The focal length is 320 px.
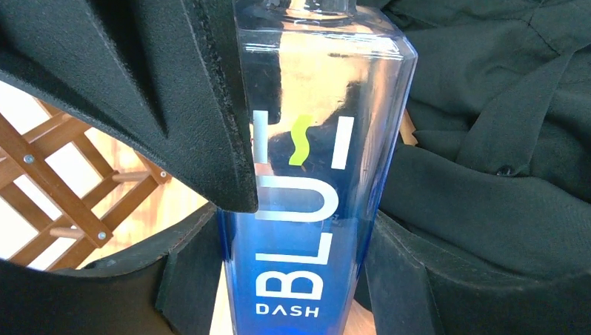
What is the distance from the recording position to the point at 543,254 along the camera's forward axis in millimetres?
167

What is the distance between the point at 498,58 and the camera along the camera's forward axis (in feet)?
0.662

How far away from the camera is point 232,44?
0.069 m

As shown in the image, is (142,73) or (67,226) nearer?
(142,73)

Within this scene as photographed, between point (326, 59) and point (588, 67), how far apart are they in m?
0.172

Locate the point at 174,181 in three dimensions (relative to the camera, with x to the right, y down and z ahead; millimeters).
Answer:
(-162, 18, 427)

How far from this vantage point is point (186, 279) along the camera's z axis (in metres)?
0.094

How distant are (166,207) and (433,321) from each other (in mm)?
416

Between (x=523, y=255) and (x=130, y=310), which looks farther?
(x=523, y=255)

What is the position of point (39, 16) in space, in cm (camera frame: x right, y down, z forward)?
(-5.1, -3.0, 6.4)

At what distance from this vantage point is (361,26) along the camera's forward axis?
3.42 inches

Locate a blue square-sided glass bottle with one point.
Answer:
[304,173]

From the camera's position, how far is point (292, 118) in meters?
0.088

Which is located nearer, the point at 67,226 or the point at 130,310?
the point at 130,310

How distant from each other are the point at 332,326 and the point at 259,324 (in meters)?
0.033

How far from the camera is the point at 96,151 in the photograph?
1.521ft

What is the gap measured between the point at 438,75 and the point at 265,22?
172mm

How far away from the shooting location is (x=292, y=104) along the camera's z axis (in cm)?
8.6
